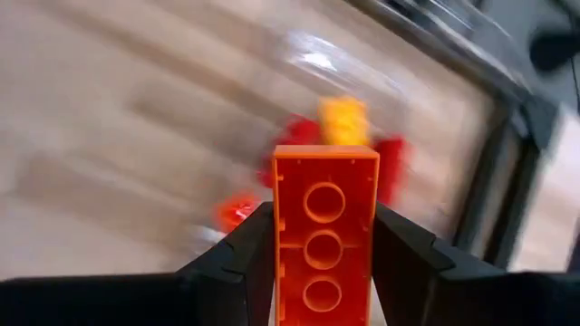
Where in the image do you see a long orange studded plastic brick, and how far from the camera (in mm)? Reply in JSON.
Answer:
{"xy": [325, 237], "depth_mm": 89}

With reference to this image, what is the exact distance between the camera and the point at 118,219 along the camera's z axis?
0.233 metres

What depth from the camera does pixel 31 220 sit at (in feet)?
0.712

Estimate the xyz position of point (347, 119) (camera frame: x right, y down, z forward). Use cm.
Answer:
(4.6, -3.9, 26.3)

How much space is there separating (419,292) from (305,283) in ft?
0.122

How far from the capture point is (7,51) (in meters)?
0.214

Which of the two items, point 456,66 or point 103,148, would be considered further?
point 456,66

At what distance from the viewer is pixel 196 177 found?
251 millimetres

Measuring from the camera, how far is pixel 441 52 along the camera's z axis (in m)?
0.313

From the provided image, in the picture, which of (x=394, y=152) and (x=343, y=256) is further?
(x=394, y=152)

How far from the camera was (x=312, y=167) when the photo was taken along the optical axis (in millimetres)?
84

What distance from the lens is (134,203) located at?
0.237m

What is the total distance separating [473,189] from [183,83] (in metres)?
0.320

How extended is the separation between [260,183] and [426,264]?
0.213 metres

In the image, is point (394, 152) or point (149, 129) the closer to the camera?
point (149, 129)

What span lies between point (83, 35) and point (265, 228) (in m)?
0.245

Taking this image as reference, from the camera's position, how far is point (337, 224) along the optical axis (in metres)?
0.089

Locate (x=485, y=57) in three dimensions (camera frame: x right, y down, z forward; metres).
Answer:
(0.214, -0.119, 0.327)
